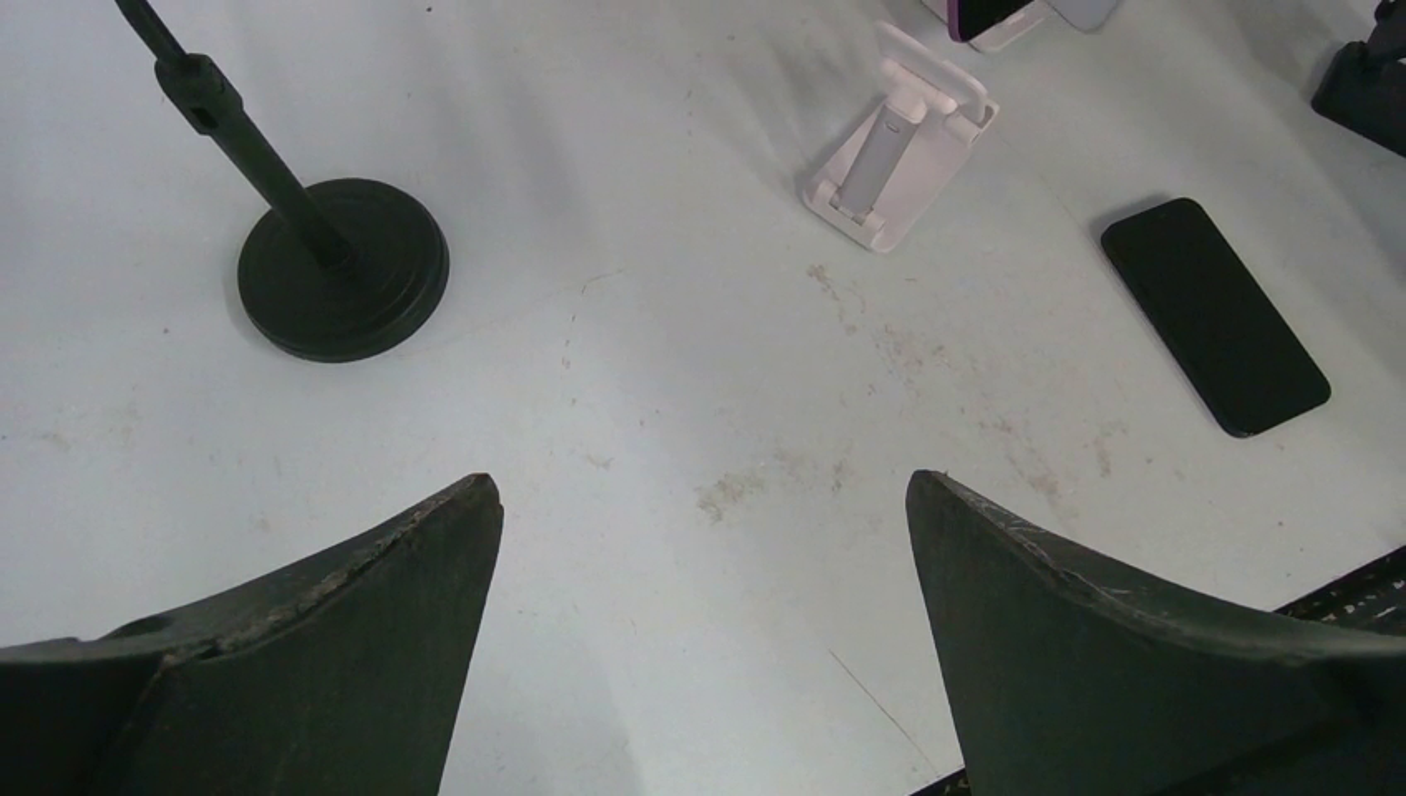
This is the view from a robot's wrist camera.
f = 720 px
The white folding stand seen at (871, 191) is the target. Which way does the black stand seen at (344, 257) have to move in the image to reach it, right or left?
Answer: right
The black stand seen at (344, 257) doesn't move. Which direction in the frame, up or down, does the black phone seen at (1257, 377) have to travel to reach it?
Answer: up
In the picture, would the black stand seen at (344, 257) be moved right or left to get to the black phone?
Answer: right
